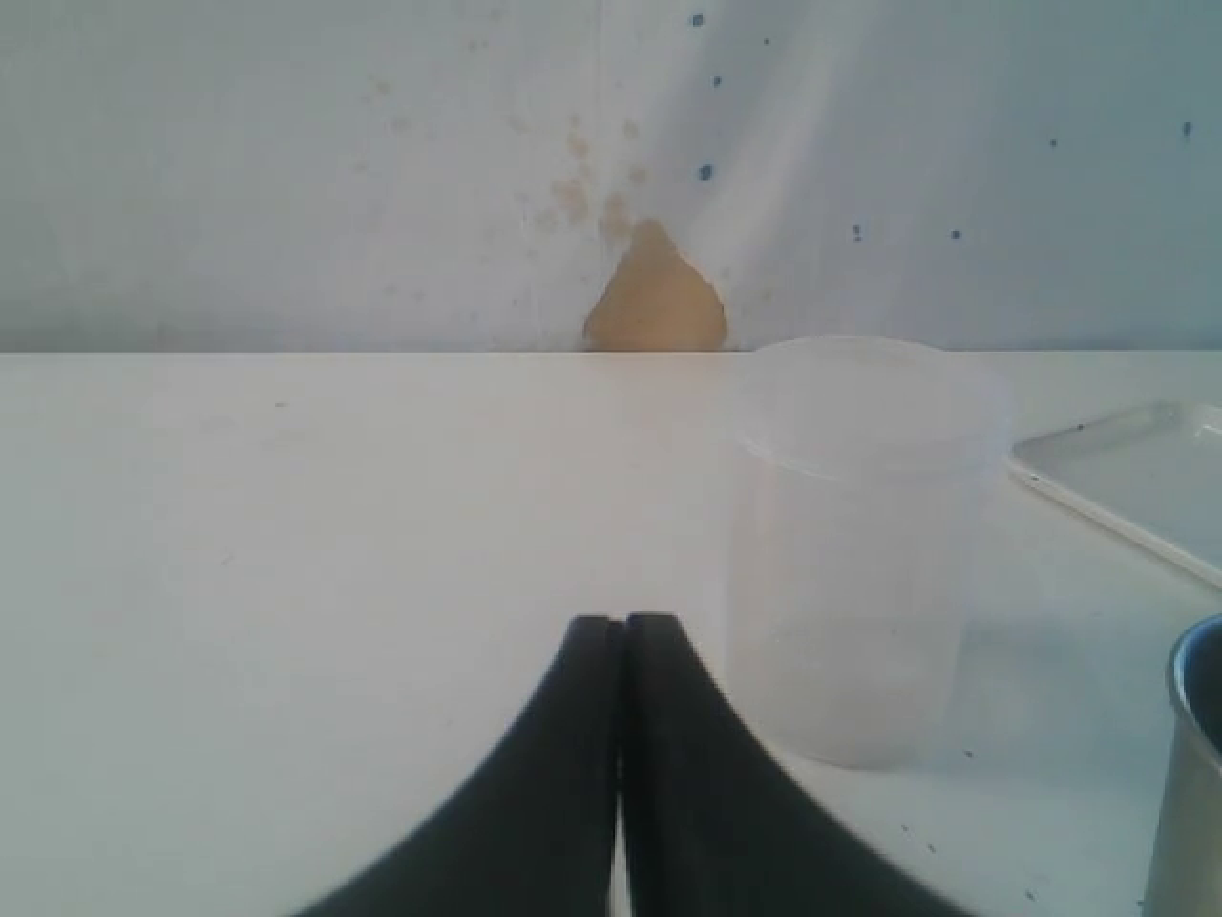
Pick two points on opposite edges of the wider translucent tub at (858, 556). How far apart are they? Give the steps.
True size ≈ 14.5 cm
Edge pixels: (855, 767), (876, 338)
Apparent size = √((876 - 855)² + (767 - 338)²) = 430 px
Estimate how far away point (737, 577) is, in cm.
31.6
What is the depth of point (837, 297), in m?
0.625
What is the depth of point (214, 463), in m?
0.499
